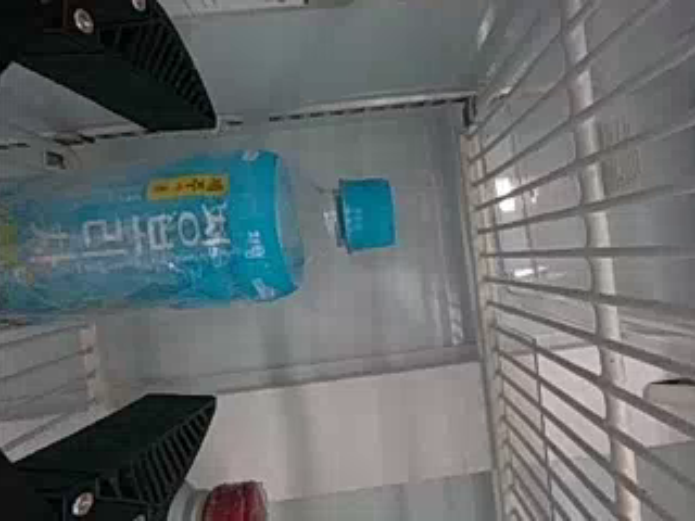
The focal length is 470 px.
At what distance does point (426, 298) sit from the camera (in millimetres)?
355

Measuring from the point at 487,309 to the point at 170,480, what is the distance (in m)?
0.24

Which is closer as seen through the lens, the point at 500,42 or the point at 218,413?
the point at 500,42

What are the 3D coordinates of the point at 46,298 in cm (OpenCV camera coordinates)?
(-11.3, 1.4, 18.8)

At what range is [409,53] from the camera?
0.826ft

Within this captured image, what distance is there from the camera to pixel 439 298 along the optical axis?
354 mm

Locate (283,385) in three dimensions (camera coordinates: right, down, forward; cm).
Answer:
(-4.6, 9.2, 35.4)

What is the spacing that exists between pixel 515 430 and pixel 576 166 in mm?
198

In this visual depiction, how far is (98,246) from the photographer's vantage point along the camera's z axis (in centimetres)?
17.9

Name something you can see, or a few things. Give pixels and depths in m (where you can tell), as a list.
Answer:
- blue-capped bottle (159, 233): 0.178 m
- wire shelf (594, 261)
- dark red cap (237, 500)

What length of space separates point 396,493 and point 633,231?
0.27 m

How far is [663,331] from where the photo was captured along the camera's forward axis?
33.7cm

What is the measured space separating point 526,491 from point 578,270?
14.9 cm

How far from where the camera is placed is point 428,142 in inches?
13.58

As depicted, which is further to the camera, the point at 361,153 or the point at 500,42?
the point at 361,153

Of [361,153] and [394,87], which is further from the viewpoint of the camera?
[361,153]

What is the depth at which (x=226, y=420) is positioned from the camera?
1.148 ft

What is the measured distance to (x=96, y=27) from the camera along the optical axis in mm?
120
